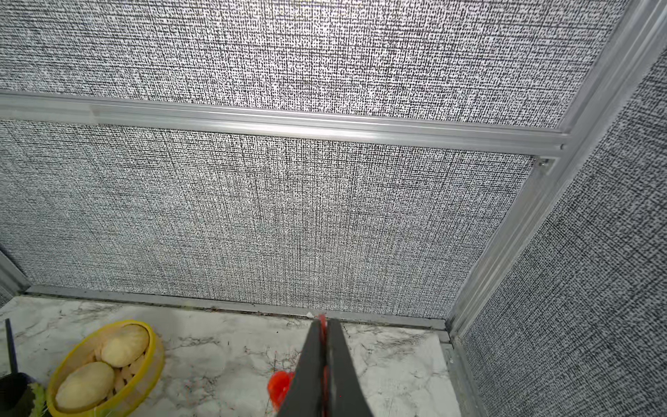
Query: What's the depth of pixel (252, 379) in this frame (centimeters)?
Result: About 50 cm.
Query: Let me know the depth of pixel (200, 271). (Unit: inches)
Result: Its depth is about 23 in.
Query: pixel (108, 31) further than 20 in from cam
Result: Nope
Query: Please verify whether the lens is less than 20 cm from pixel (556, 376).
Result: Nope
